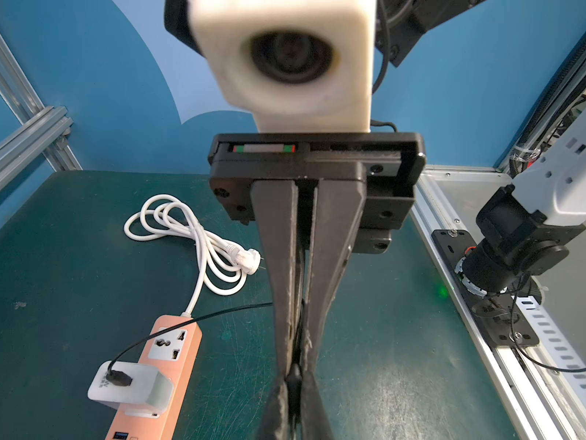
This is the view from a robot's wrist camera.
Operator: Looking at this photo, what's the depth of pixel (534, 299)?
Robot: 37.5 cm
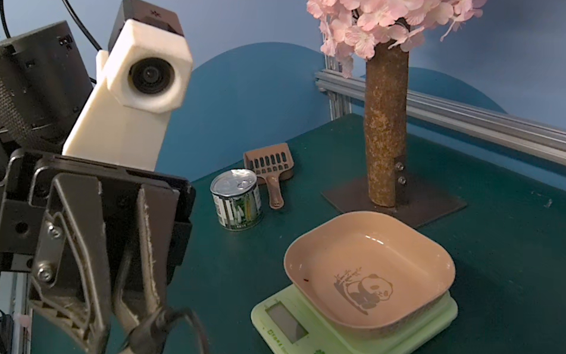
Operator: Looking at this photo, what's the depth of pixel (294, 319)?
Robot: 46.9 cm
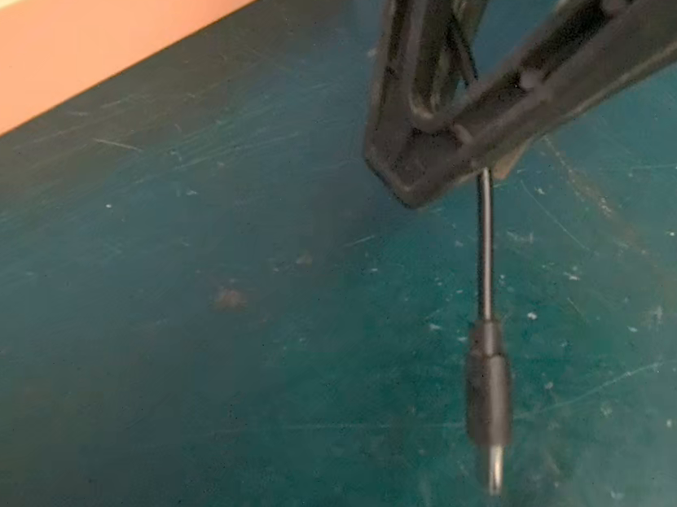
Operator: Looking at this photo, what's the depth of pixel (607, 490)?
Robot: 10.8 cm
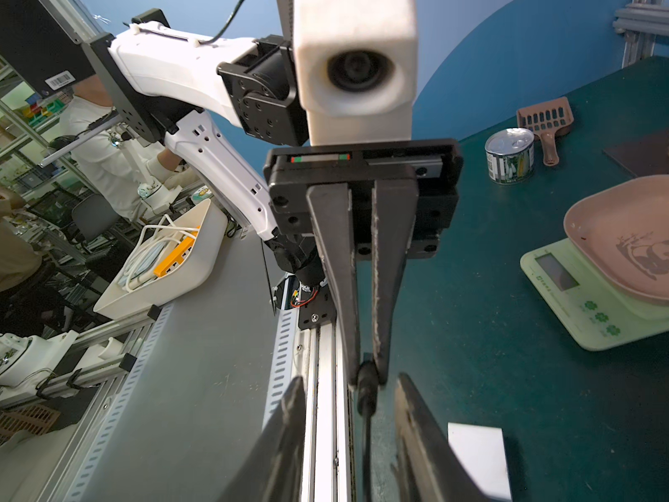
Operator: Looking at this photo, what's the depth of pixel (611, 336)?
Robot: 29.0 cm
